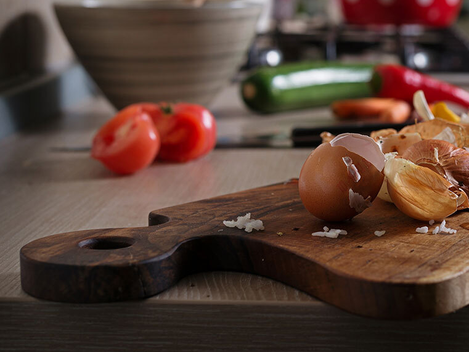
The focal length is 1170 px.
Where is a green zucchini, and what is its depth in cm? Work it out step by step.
Position in the image: (304, 85)
Endpoints: (241, 92), (371, 76)
Size in pixels = √((371 - 241)² + (92 - 76)²) = 131 px
Actual size ≈ 14.4 cm
Distance = focal length · actual size / size in pixels = 1170 · 14.4 / 131 = 128.6 cm
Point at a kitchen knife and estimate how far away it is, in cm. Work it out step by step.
Position in the image: (281, 138)
Endpoints: (53, 150), (411, 123)
Size in pixels = √((411 - 53)² + (150 - 123)²) = 359 px
Actual size ≈ 34.2 cm
Distance = focal length · actual size / size in pixels = 1170 · 34.2 / 359 = 111.5 cm
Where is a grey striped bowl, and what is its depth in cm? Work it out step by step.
Position in the image: (158, 47)
Endpoints: (70, 44), (246, 49)
Size in pixels = √((246 - 70)² + (49 - 44)²) = 176 px
Actual size ≈ 17.6 cm
Distance = focal length · actual size / size in pixels = 1170 · 17.6 / 176 = 117.0 cm
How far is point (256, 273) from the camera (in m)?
0.82
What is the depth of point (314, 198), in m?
0.85
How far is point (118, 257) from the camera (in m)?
0.78
